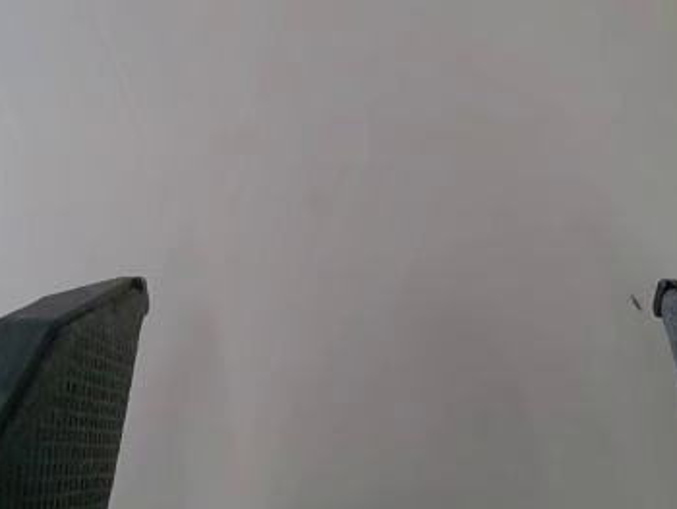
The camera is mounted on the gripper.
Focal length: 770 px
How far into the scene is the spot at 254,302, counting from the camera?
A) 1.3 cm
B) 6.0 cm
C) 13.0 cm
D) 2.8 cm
C) 13.0 cm
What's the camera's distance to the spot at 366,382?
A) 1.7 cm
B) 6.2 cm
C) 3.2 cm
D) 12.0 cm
D) 12.0 cm
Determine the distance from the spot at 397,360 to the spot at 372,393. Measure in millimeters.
7 mm.
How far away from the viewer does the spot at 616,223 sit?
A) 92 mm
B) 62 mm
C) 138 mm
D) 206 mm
C) 138 mm
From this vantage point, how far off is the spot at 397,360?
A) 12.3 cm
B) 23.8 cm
A) 12.3 cm
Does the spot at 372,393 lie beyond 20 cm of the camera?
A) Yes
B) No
B) No
